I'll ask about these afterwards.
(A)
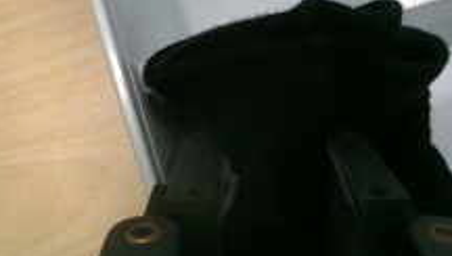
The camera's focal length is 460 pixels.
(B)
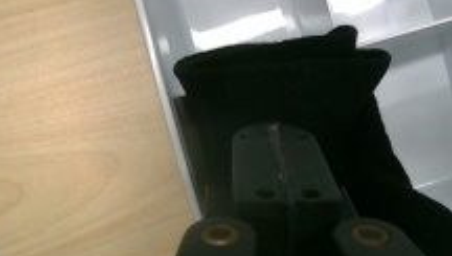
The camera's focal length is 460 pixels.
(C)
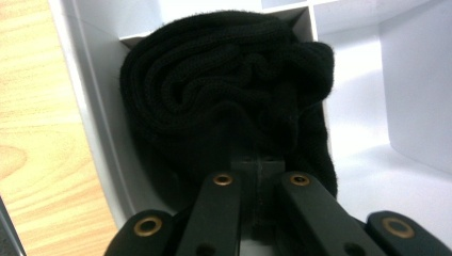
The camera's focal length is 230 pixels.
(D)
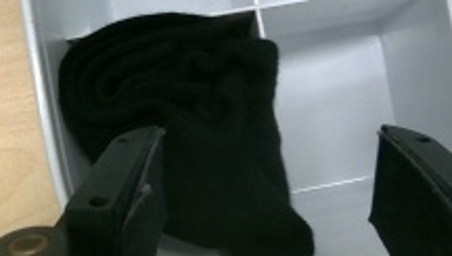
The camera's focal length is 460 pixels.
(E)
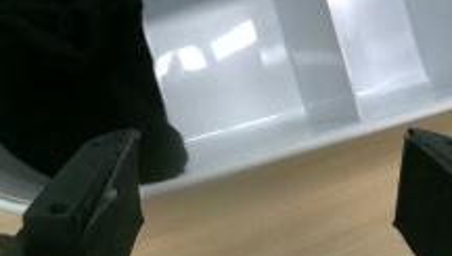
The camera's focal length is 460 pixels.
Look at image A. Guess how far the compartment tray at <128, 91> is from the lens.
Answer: 8.0 cm
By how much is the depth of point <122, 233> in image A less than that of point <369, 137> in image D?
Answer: 13.0 cm
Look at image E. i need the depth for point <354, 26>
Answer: 21.2 cm
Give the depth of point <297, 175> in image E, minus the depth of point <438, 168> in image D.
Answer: 12.5 cm
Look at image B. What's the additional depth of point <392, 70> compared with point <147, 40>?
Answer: 7.8 cm
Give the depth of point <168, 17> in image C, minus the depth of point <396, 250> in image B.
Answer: 5.6 cm
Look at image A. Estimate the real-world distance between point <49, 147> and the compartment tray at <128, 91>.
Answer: 11.2 cm
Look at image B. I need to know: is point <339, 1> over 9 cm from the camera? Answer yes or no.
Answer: yes
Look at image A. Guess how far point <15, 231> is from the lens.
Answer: 18.0 cm
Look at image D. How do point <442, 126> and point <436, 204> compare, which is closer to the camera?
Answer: point <436, 204>
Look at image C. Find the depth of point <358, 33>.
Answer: 12.7 cm
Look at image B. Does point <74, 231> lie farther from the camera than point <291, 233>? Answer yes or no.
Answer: yes
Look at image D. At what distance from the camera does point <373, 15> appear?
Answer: 18.6 cm
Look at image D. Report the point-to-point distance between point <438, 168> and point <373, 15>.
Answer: 12.0 cm
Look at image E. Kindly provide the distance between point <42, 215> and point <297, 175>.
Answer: 15.1 cm
